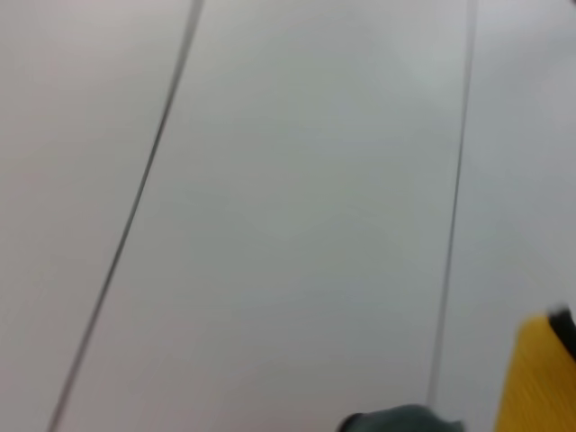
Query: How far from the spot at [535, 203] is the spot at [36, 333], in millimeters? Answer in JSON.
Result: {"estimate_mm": 668}
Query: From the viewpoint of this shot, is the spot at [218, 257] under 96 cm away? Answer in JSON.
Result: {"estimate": true}
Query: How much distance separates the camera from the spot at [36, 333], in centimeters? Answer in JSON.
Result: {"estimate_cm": 40.5}
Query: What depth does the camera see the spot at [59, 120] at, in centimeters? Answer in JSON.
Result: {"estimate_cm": 45.7}
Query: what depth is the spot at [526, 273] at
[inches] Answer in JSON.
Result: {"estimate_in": 28.8}
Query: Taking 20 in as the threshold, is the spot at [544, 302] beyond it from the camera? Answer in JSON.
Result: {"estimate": true}
